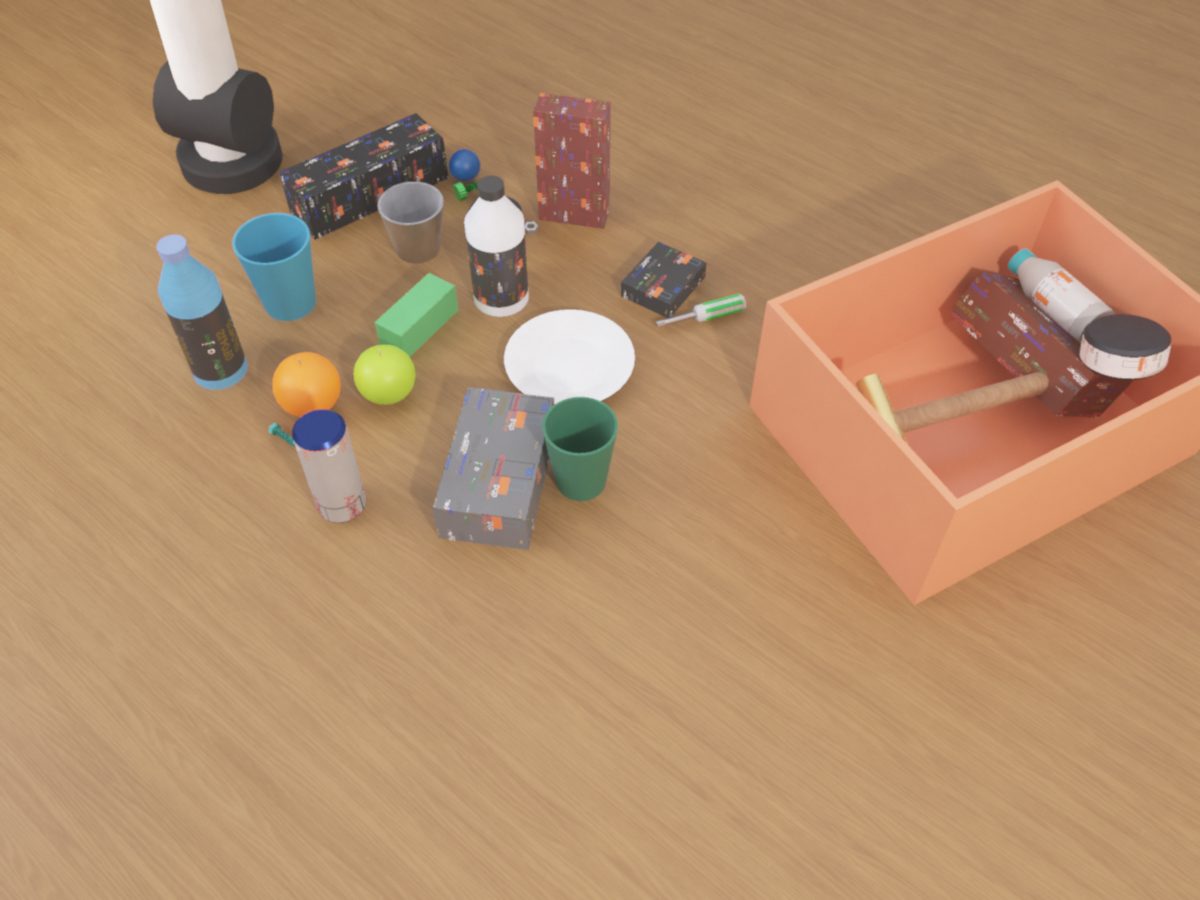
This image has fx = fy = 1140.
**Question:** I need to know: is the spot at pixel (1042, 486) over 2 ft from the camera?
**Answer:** Yes.

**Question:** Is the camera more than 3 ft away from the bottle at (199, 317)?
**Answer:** Yes.

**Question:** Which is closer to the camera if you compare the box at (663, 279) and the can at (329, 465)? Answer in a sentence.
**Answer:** The can is closest.

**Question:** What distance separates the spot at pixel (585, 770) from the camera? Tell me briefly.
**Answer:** Looks like 3.4 ft.

